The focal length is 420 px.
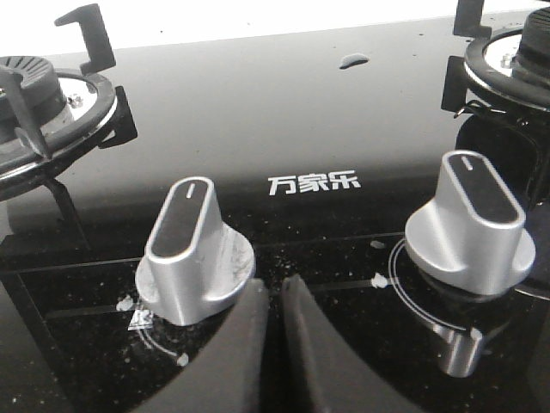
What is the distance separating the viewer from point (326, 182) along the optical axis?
0.229 m

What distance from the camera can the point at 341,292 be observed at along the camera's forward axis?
167 mm

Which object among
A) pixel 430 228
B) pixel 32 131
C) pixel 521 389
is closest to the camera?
pixel 521 389

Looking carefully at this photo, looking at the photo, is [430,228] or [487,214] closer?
[487,214]

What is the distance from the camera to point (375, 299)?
0.162m

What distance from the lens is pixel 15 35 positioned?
521 millimetres

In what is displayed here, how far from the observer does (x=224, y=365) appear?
0.067 m

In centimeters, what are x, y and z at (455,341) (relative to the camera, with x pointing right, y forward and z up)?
(6.1, 14.6, -5.2)

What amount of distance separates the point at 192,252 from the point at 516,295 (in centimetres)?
12.0

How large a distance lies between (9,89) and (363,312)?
0.763ft

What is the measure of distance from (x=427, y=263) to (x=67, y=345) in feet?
0.443

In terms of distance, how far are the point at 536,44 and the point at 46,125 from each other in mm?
341

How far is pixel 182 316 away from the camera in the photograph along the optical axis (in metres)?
0.144

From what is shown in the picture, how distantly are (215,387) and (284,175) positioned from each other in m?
0.182

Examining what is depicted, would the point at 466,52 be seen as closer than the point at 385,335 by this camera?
No

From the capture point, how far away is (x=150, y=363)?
0.494 feet

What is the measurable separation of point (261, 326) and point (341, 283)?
9.1 centimetres

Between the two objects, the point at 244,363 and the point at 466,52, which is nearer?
the point at 244,363

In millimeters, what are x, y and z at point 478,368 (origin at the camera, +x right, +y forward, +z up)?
(65, 138, -58)

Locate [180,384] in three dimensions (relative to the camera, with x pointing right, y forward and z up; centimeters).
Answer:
(-1.4, 6.2, -2.8)

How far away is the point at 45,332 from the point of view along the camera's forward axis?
0.166 metres

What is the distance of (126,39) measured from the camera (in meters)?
0.526

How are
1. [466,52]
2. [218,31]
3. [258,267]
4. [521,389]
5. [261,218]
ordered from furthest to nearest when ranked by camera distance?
[218,31] > [466,52] > [261,218] > [258,267] > [521,389]
